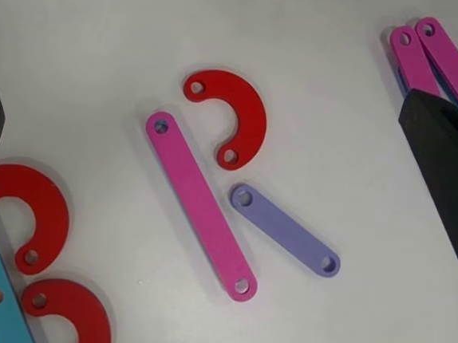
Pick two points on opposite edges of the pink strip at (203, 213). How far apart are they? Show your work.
Physical span ≈ 13.2 cm
Edges: (154, 114), (247, 299)
Apparent span = sqrt((247 - 154)^2 + (299 - 114)^2) = 207 px
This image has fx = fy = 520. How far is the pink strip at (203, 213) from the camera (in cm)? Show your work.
Distance = focal length * physical span / apparent span = 520 * 13.2 / 207 = 33.2 cm
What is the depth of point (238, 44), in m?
0.356
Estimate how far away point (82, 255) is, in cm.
32.7
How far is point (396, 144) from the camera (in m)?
0.361
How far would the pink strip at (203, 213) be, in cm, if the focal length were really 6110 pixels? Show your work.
Distance = focal length * physical span / apparent span = 6110 * 13.2 / 207 = 389.6 cm
